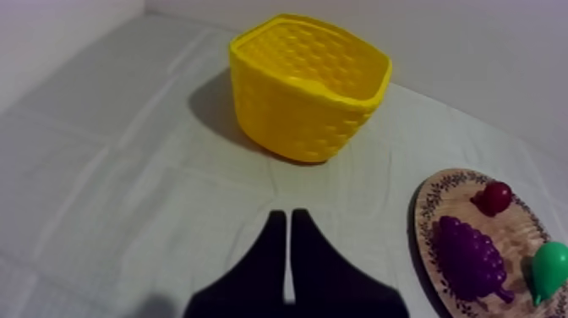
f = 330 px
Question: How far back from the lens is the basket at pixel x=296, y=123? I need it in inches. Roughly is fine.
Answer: 14 inches

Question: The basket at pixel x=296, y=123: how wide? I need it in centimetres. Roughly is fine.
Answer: 18 centimetres

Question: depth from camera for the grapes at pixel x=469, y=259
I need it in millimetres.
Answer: 309 millimetres

